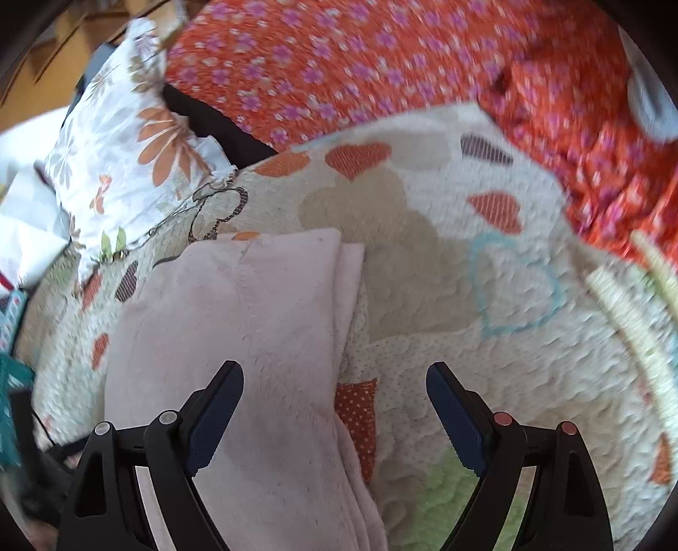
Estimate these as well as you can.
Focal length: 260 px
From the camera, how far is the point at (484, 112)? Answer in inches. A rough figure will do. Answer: 13in.
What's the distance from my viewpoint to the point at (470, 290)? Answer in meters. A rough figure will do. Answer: Close to 0.18m.
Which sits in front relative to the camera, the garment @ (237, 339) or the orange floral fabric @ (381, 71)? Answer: The garment is closest.
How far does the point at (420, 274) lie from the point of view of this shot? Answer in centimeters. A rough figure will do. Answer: About 20cm from the camera.
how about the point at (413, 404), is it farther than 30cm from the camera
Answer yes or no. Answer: No.
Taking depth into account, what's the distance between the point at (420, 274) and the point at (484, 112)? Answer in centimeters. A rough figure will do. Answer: It's about 38cm.
